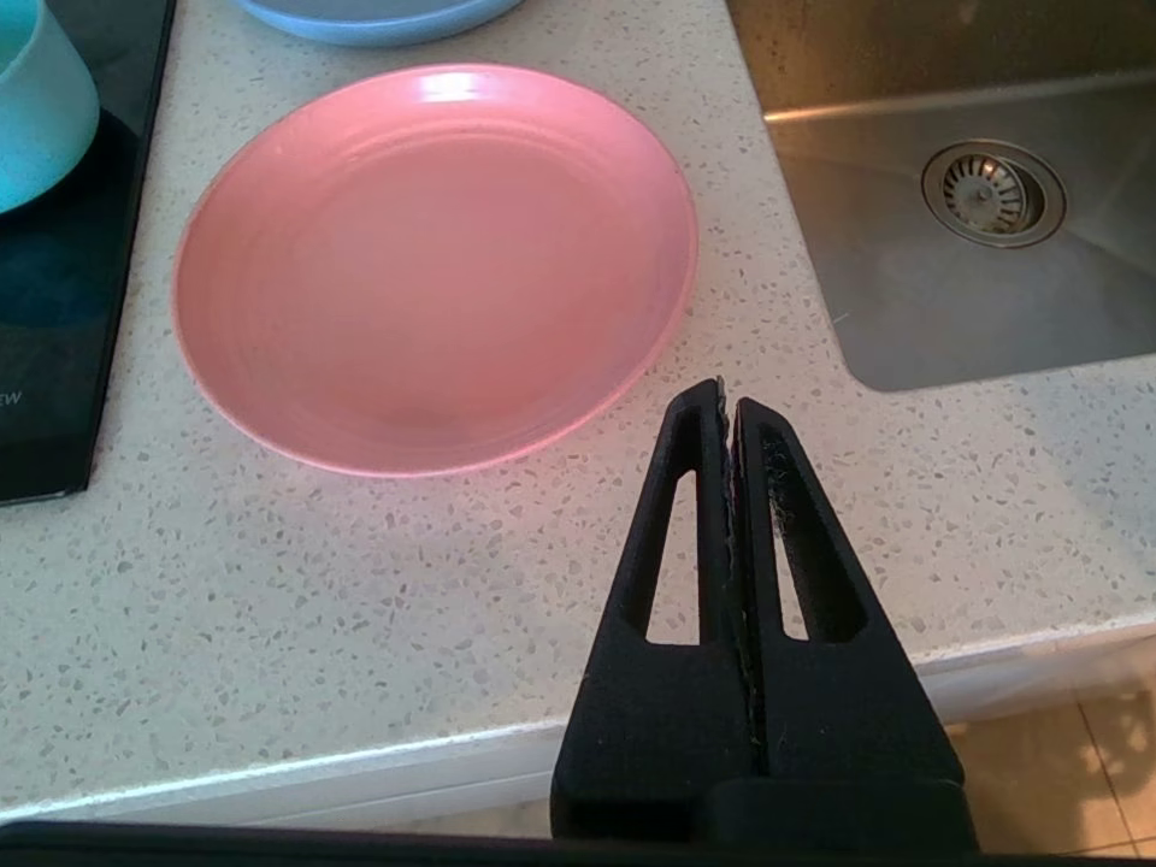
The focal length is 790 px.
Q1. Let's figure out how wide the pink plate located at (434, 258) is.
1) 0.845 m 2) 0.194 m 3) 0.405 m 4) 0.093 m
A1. 2

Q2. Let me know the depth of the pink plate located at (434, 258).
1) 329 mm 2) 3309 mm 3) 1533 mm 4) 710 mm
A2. 1

